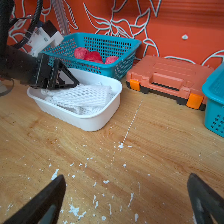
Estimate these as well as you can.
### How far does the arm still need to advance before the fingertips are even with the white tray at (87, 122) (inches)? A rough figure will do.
7

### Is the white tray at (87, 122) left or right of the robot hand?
left

